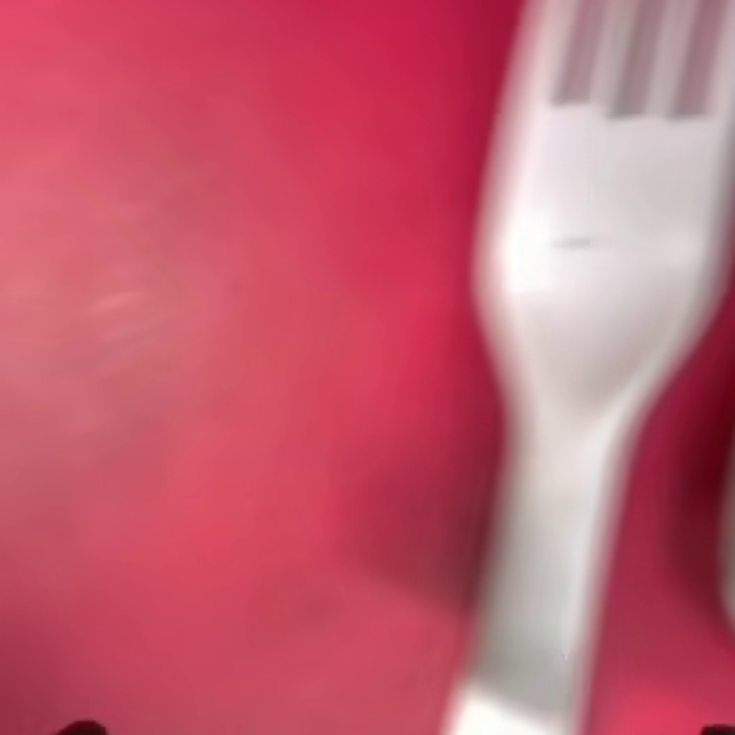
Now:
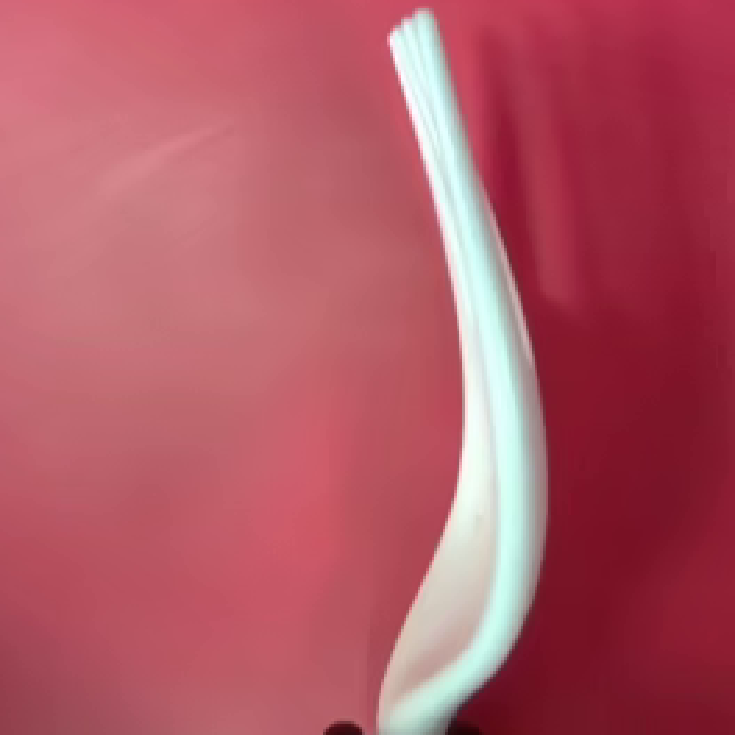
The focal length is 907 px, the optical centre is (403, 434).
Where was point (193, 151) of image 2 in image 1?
out of view
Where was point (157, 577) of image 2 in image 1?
out of view
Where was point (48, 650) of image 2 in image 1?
out of view
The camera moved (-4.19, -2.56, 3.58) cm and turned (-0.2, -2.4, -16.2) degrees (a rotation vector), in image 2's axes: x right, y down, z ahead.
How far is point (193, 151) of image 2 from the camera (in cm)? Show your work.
Same point in image 1: out of view, so can't triangulate
Depth by eye ≈ 9.1 cm
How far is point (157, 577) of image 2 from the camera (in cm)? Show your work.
Same point in image 1: out of view, so can't triangulate
Depth by eye ≈ 10.9 cm
